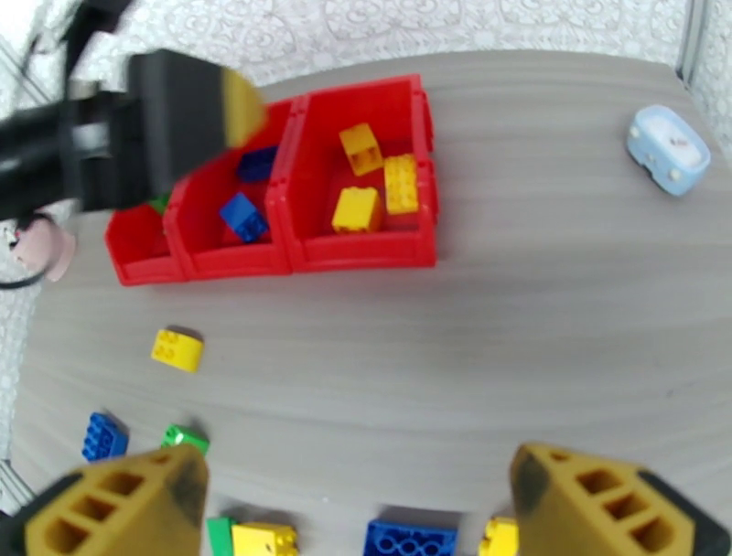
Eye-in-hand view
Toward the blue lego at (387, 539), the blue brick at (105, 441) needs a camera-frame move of 11.9 inches right, 0.2 inches down and 3.8 inches back.
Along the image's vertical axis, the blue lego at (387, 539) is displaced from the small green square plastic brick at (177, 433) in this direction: down.
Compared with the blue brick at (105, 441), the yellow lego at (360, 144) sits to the right in the photo.
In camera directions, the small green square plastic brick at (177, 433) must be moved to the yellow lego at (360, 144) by 6.4 inches right, 10.5 inches up and 2.7 inches forward.
